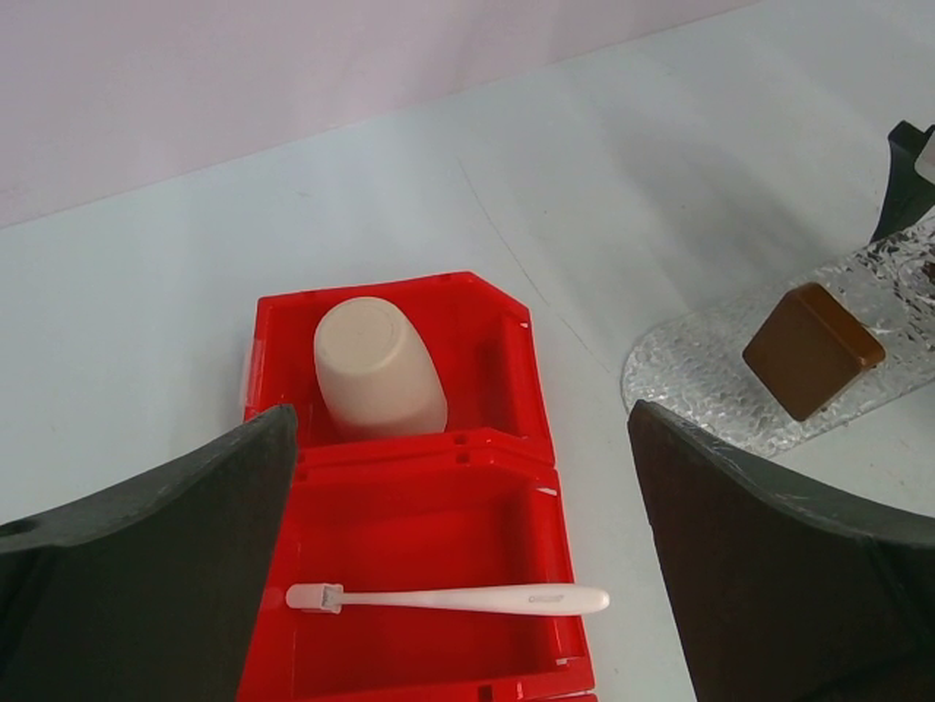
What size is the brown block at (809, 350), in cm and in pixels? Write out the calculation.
Actual size: about 6.2 cm
Edges: (772, 311), (844, 388)
Size in pixels = sqrt((844 - 772)^2 + (388 - 311)^2) = 105 px
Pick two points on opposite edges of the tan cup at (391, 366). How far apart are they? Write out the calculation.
Actual size: about 7.0 cm
Edges: (322, 390), (429, 354)
Size in pixels = sqrt((429 - 322)^2 + (390 - 354)^2) = 113 px
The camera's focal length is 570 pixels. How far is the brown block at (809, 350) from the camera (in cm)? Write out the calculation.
Distance from the camera = focal length * actual size / size in pixels = 570 * 6.2 / 105 = 33.7 cm
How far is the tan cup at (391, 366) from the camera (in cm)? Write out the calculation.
Distance from the camera = focal length * actual size / size in pixels = 570 * 7.0 / 113 = 35.3 cm
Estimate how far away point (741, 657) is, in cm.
9.1
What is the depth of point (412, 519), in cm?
36.7
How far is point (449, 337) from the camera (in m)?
0.421
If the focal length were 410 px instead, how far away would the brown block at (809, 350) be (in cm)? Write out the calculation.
Distance from the camera = focal length * actual size / size in pixels = 410 * 6.2 / 105 = 24.2 cm
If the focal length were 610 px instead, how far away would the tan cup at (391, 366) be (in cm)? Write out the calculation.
Distance from the camera = focal length * actual size / size in pixels = 610 * 7.0 / 113 = 37.8 cm
